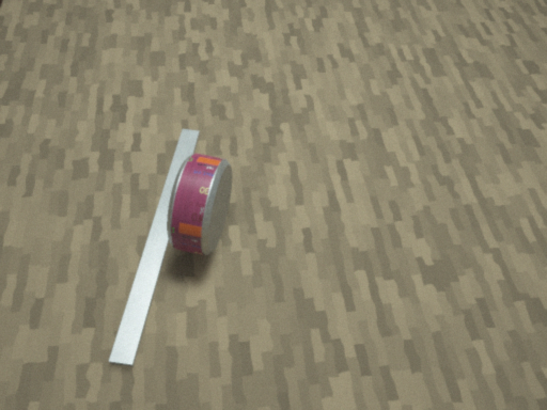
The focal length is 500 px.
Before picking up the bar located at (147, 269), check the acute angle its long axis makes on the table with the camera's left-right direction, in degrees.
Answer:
Around 83°.
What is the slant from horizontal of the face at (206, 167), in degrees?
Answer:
Around 13°.
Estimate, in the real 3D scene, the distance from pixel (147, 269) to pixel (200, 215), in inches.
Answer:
Around 3 inches.
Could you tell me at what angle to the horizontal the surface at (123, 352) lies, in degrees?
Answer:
Around 0°.
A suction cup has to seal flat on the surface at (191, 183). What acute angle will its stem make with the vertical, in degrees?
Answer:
Around 14°.
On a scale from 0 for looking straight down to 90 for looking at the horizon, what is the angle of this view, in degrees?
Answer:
Around 36°.
